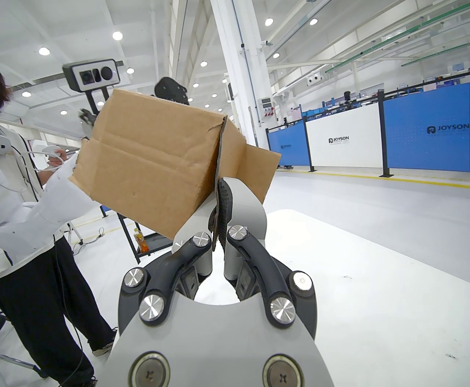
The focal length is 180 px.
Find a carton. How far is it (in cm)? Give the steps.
Pixel: (154, 157)
Opposite edges: (145, 226), (204, 110)
Apparent span = √((204 − 145)² + (226 − 110)²) = 130 px
True span ≈ 8.5 cm
Depth = focal length × true span / apparent span = 180 × 8.5 / 130 = 11.8 cm
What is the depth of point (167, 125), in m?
0.12
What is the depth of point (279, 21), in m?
3.77
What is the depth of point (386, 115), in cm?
215.3
